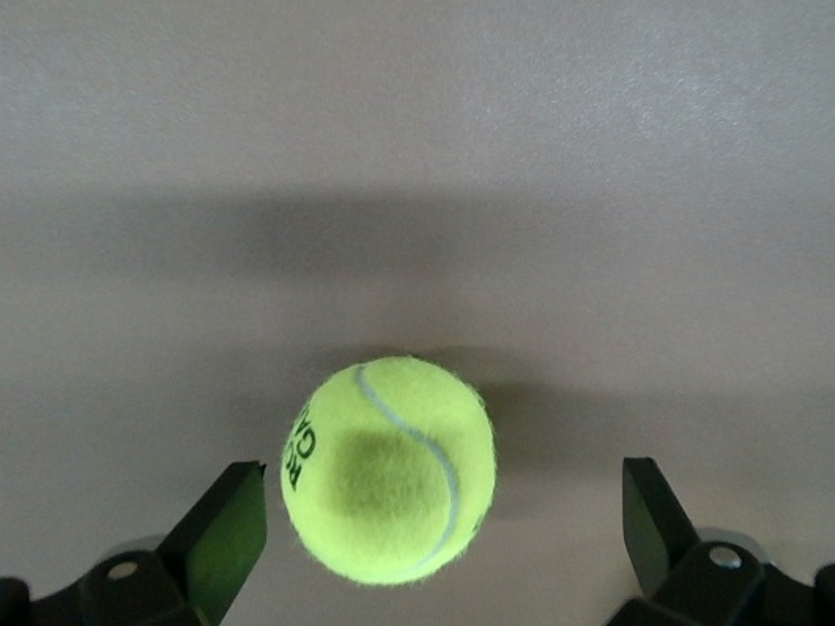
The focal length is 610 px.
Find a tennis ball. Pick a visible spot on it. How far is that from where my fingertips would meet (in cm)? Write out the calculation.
Where the fingertips would meet: pixel (444, 472), depth ≈ 16.4 cm
Tennis ball: pixel (388, 464), depth ≈ 16.5 cm
Forward = object depth - fingertip depth = 16.5 - 16.4 = 0.1 cm
Right of the fingertips ≈ -1.5 cm
Down from the fingertips ≈ -0.1 cm
Straight-line distance = √(forward² + right² + down²) = √(0.1² + (-1.5)² + (-0.1)²) = 1.5 cm
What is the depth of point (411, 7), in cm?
20.2
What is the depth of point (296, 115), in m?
0.208
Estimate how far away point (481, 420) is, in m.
0.189
